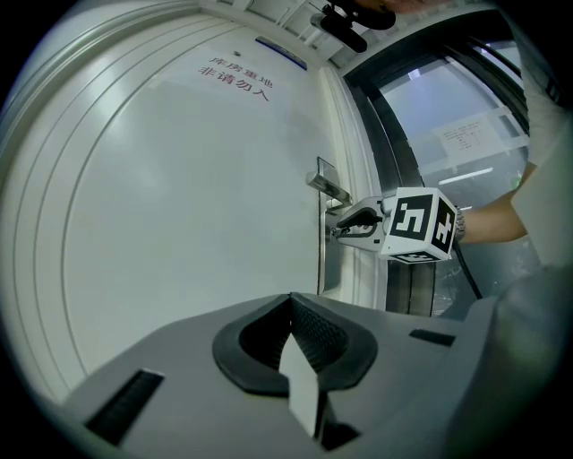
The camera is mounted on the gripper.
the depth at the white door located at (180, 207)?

14.8 centimeters

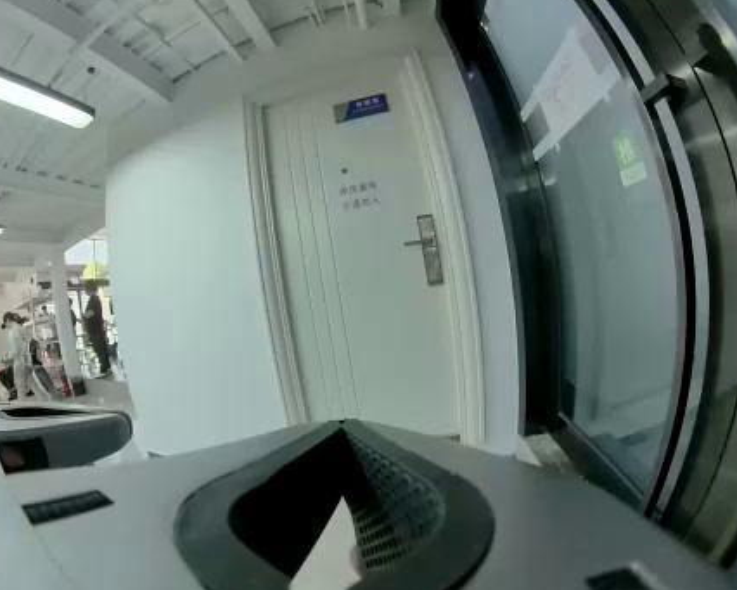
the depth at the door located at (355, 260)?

127.7 centimeters

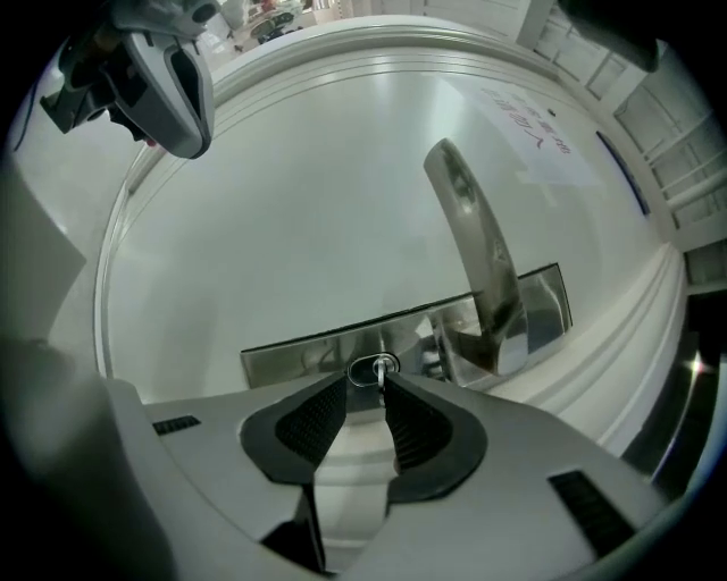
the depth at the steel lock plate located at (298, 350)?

13.1 centimeters

